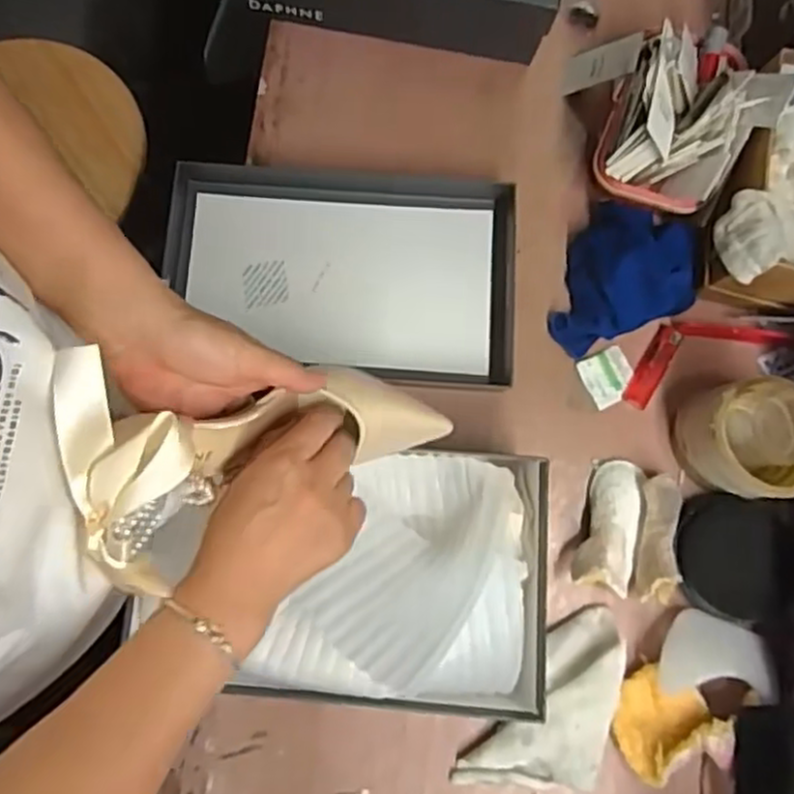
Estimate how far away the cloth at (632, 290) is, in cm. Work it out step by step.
Edge pixels: (608, 200), (608, 342)
Real size ≈ 12.1 cm
Size in pixels = 342 − 200 = 142 px
Focal length ≈ 720 px
Distance = focal length × real size ÷ size in pixels = 720 × 12.1 ÷ 142 = 61.4 cm
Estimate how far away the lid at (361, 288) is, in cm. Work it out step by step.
Edge pixels: (162, 266), (513, 286)
Real size ≈ 31.7 cm
Size in pixels = √((513 − 162)² + (286 − 266)²) = 352 px
Distance = focal length × real size ÷ size in pixels = 720 × 31.7 ÷ 352 = 64.8 cm
